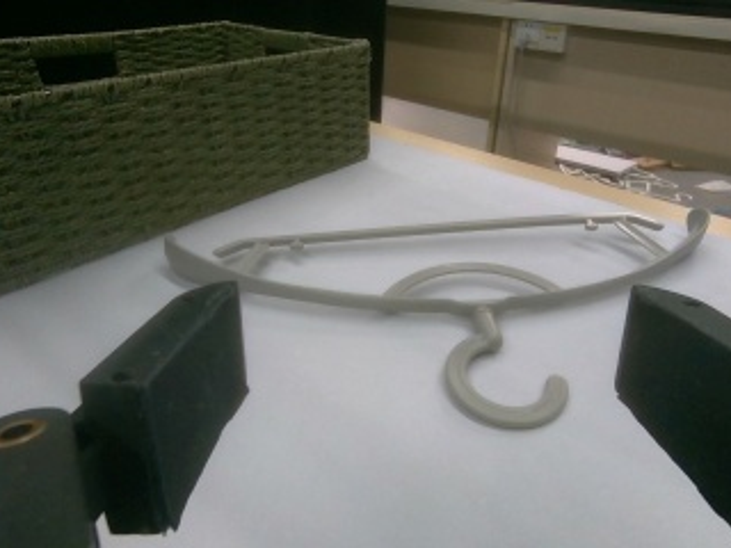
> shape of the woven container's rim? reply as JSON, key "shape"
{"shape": "rectangular"}
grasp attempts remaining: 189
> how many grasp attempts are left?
There are 189 grasp attempts left.
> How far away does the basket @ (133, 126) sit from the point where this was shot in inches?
14.3 inches
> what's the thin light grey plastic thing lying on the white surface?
It's a clothes hanger.
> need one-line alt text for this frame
A grey plastic hanger lies on a white tabletop between two dark gripper fingers, with a green woven basket behind it on the left.
